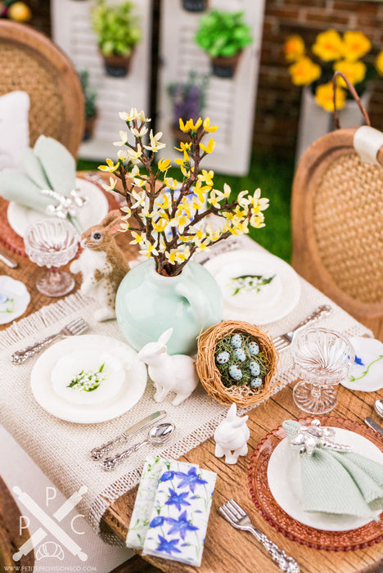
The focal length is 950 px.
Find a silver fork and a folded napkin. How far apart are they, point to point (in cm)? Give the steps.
Silver fork: at (247, 525), depth ≈ 17.1 cm
Folded napkin: at (172, 511), depth ≈ 17.0 cm
Offset in the image plane ≈ 1.4 cm
Depth offset = 17.1 - 17.0 = 0.1 cm
Straight-line distance = sqrt(offset in the image plane^2 + depth offset^2) = sqrt(1.4^2 + 0.1^2) = 1.4 cm
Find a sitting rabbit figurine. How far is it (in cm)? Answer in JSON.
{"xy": [101, 264], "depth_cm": 20.0}
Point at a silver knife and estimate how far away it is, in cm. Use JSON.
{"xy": [127, 434], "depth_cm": 18.6}
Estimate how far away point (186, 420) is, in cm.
18.9
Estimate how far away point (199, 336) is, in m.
0.190
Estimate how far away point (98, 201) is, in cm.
23.9
